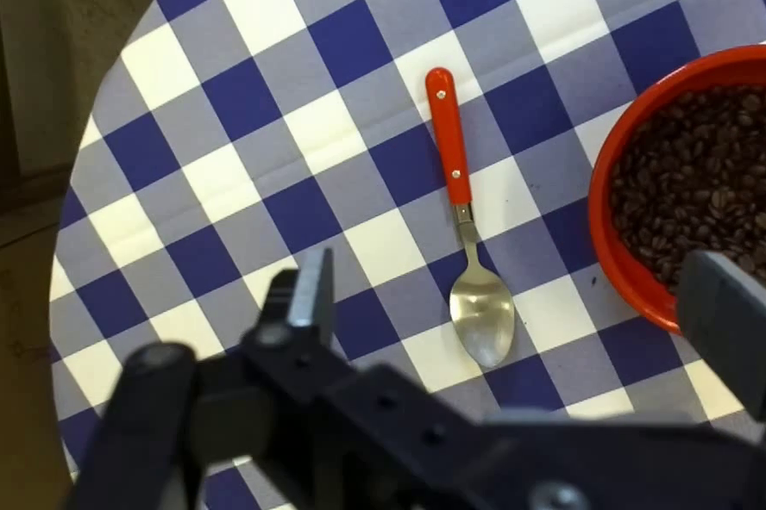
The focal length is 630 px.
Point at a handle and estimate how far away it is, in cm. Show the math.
Location: (439, 77)
Edge pixels: (436, 68), (462, 203)
Size in pixels = sqrt((462 - 436)^2 + (203 - 68)^2) = 137 px
True size ≈ 8.5 cm
Distance from the camera = focal length * true size / size in pixels = 630 * 8.5 / 137 = 39.1 cm
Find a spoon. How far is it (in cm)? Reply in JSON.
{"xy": [481, 304], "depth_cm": 41.4}
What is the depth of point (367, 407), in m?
0.089
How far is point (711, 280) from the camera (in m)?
0.145
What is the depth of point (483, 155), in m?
0.399
